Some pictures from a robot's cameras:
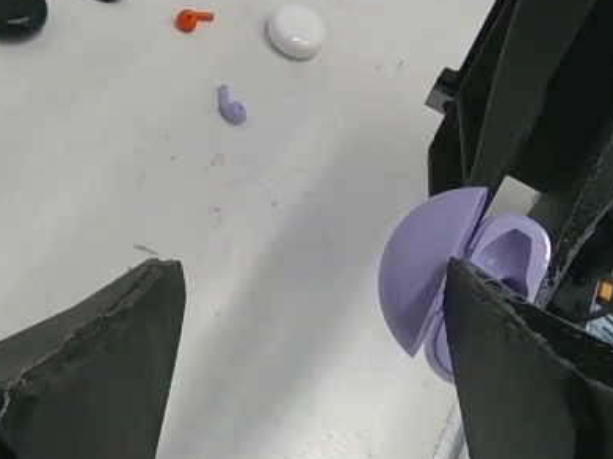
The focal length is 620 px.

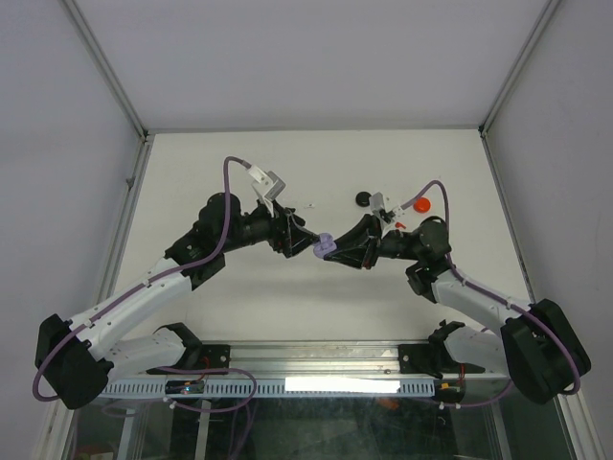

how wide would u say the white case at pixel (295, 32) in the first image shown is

~2.0 inches

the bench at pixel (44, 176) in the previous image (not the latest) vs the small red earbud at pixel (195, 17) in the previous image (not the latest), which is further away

the small red earbud

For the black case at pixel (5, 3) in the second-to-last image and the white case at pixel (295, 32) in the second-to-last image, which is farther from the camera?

the white case

